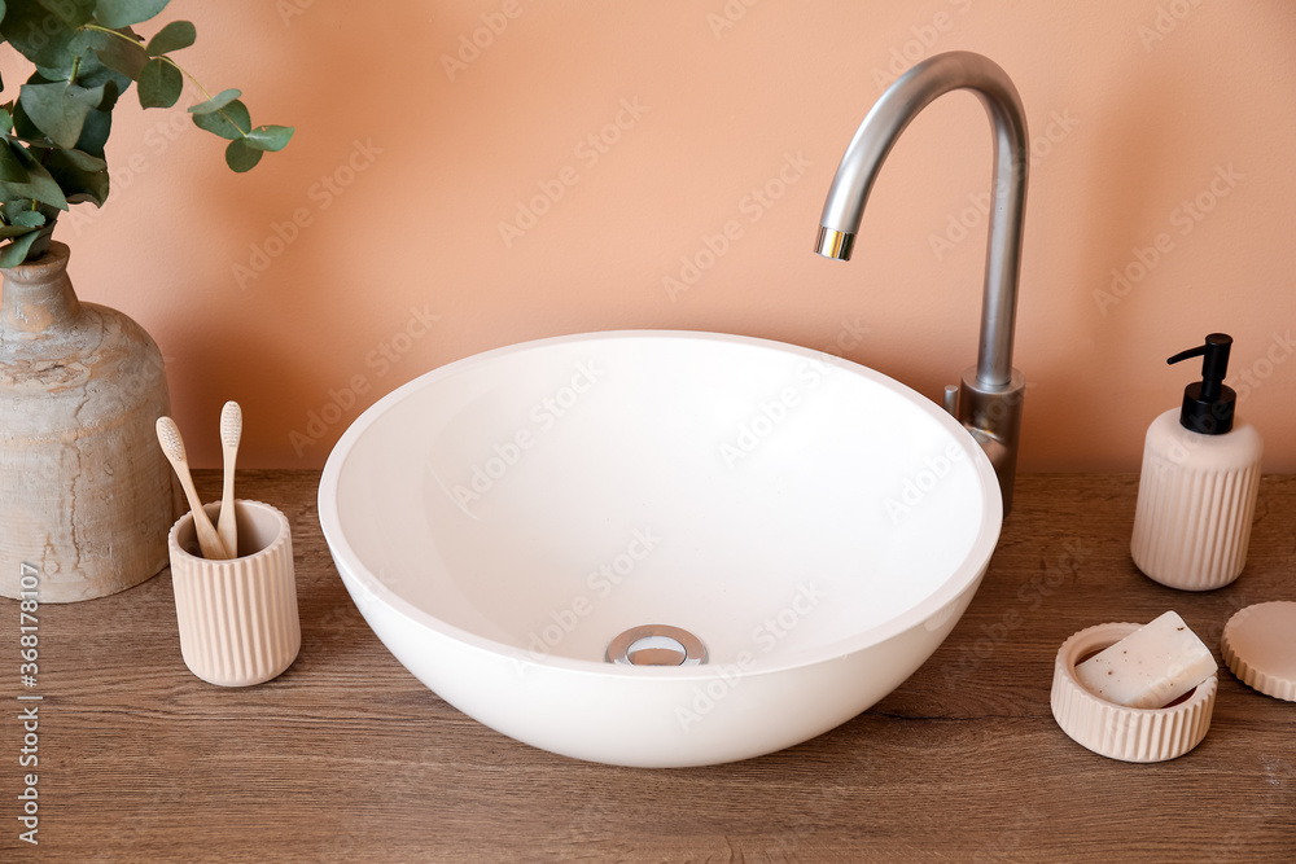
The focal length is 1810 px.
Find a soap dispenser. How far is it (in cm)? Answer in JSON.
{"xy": [1198, 483], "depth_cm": 115.0}
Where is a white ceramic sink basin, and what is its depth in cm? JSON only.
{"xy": [661, 538], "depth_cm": 121.6}
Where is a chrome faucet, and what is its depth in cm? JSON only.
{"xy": [998, 299], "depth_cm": 116.7}
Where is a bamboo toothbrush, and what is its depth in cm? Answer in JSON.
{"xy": [228, 490], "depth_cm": 112.7}
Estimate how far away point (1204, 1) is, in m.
1.181
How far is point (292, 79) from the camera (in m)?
1.219
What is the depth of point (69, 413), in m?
1.131
